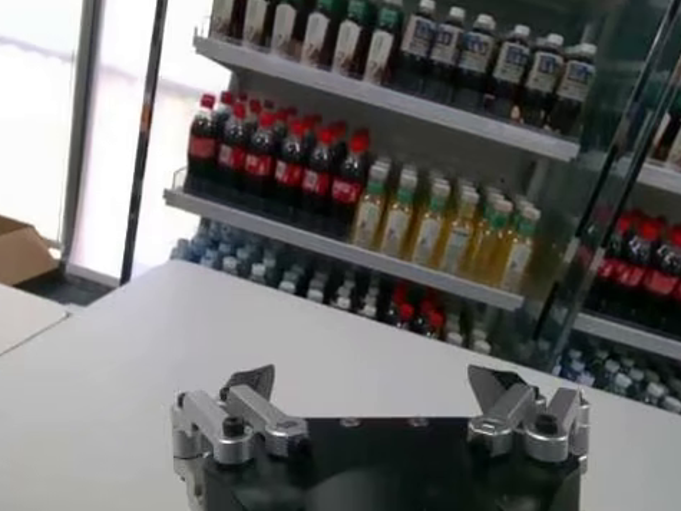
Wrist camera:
The estimated depth of the spot at pixel 10,19 from the camera is 1.7 meters.
In the depth comparison of the spot at pixel 105,287 and the spot at pixel 488,52, the closer one is the spot at pixel 488,52.
Depth-wise, of the spot at pixel 136,365 and the spot at pixel 88,109, the nearer is the spot at pixel 136,365.
From the camera, the spot at pixel 422,134 is more distant than the spot at pixel 33,406 by 1.0 meters.
The distance separating the spot at pixel 488,52 and the spot at pixel 33,406 is roughly 1.0 meters.
Going straight from the spot at pixel 10,19 to the spot at pixel 105,287 covers 1.0 meters.
